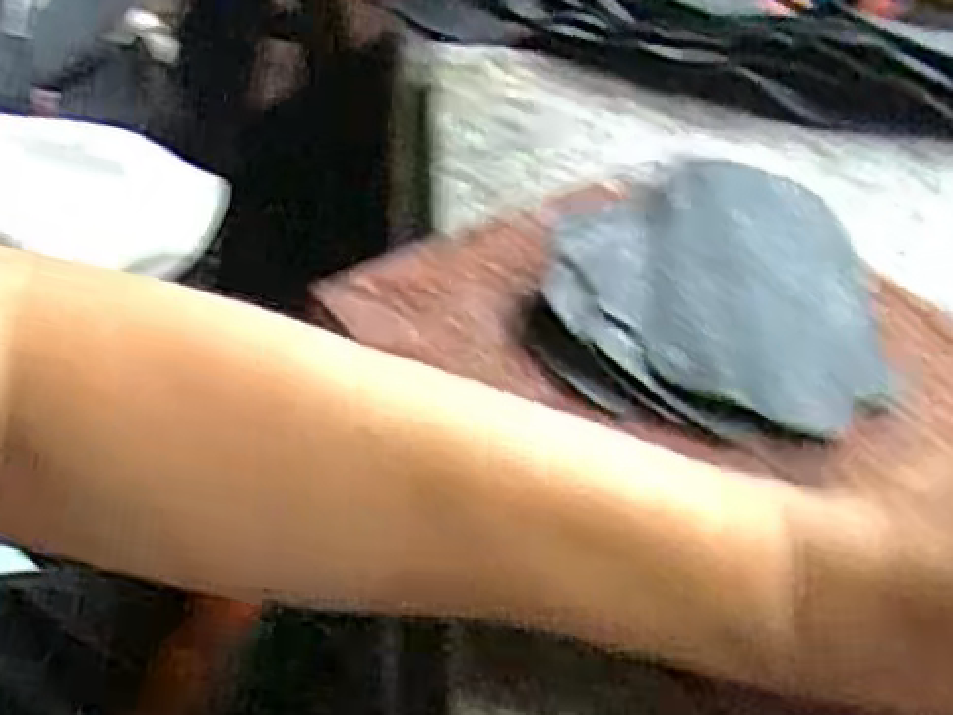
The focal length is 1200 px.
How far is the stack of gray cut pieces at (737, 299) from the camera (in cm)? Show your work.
Opposite edges: (539, 299), (875, 299)
Actual size: about 11.1 cm
Size in pixels = 875 - 539 = 336 px
Distance = focal length * actual size / size in pixels = 1200 * 11.1 / 336 = 39.6 cm
